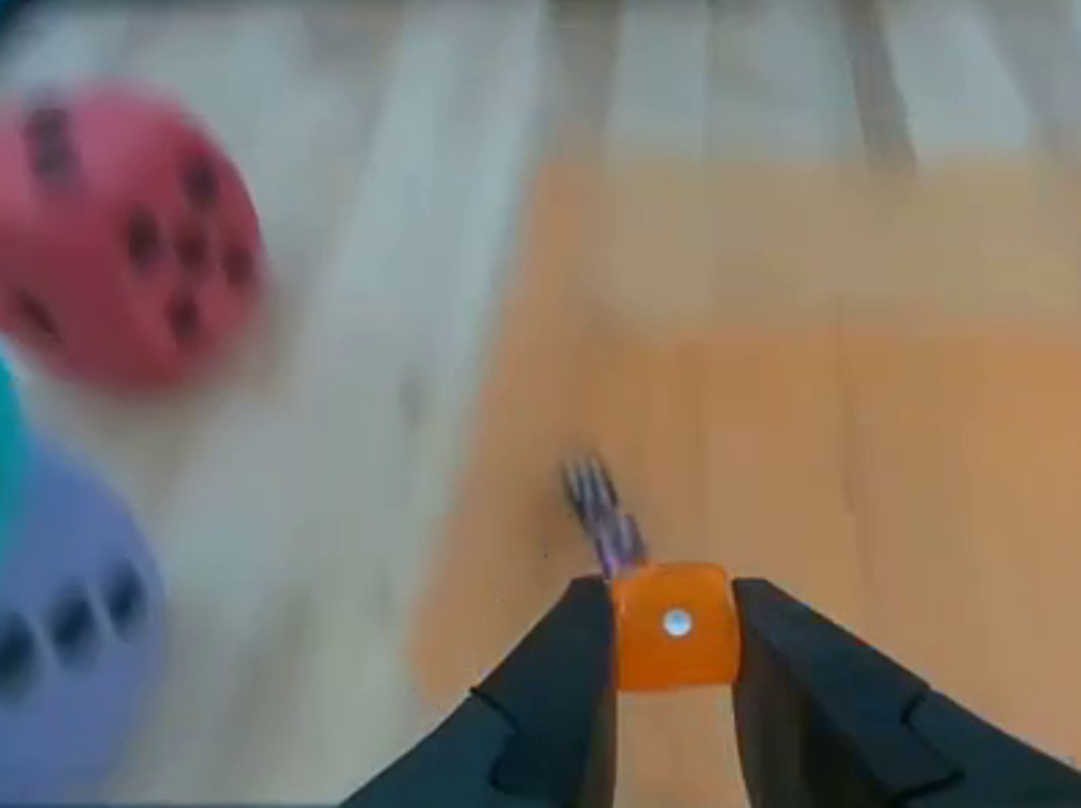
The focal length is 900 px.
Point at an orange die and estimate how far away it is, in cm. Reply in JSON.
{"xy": [675, 597], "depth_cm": 9.9}
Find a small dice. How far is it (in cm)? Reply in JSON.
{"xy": [86, 212], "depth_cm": 27.3}
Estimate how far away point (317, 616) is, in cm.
26.4
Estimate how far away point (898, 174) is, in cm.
30.2
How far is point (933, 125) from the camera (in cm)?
38.5
